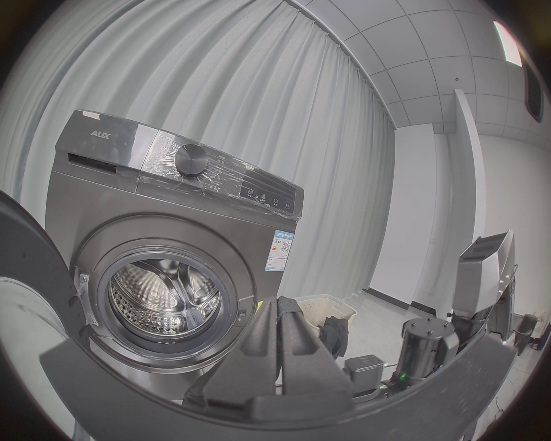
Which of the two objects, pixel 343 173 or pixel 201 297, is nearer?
pixel 201 297

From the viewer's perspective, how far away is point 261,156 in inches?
29.68

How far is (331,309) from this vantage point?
83.4 cm

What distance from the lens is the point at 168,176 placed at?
0.22 m

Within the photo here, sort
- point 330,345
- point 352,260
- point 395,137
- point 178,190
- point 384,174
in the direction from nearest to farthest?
point 178,190
point 330,345
point 352,260
point 384,174
point 395,137

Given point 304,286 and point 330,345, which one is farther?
point 304,286

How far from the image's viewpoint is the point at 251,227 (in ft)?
1.10

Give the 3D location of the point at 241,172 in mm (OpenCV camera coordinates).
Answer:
(-71, -102, 305)

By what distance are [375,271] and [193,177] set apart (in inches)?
100.32

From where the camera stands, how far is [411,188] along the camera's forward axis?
67.90 inches

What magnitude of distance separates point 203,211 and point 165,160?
0.12 metres

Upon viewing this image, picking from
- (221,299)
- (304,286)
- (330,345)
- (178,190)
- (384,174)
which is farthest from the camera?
(384,174)

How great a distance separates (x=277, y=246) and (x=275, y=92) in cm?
97.2

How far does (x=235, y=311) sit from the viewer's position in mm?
352

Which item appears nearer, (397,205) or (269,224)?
(269,224)

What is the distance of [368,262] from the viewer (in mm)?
1761

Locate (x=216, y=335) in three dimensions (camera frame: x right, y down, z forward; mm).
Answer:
(-157, 313, 324)

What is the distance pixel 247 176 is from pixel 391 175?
2.52m

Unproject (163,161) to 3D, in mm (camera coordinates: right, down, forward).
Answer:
(-194, -103, 212)

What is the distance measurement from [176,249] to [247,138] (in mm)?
741

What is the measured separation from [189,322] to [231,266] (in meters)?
0.40

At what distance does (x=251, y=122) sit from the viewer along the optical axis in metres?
0.76

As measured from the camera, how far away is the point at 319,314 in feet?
2.85
